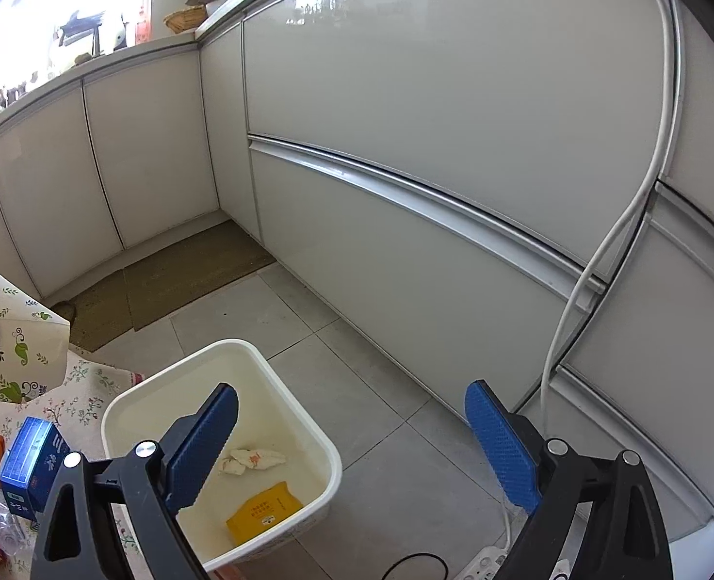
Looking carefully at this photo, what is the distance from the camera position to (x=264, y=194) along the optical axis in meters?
0.67

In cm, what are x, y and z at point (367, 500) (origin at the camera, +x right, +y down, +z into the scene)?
(1.9, 35.5, 41.4)

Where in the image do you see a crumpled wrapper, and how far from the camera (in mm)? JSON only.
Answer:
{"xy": [253, 460], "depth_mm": 419}

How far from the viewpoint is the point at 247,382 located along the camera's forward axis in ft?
1.15

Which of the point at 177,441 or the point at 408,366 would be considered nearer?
the point at 177,441

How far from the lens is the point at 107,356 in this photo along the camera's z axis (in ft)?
1.92

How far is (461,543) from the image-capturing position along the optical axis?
0.35 m

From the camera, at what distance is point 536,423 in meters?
0.31

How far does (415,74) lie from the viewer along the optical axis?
0.25 metres

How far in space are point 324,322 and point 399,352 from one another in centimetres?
26.4

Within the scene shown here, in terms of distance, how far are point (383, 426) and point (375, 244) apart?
0.33 meters

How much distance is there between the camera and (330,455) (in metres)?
0.23

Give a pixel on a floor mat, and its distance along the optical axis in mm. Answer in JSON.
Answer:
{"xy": [188, 281], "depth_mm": 827}

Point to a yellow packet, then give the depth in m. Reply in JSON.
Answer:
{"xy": [266, 511], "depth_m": 0.367}

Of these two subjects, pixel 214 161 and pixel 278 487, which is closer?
pixel 278 487

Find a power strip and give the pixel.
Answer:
(484, 571)

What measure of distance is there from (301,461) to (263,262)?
63.2cm

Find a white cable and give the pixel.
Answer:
[578,286]

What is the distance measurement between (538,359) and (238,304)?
70.5 cm

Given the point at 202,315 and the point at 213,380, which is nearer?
the point at 213,380

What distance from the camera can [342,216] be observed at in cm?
46.8

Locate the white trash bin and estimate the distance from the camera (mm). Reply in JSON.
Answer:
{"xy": [222, 346], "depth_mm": 325}

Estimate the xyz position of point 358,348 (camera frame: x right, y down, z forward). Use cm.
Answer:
(0.4, 13.2, 66.2)
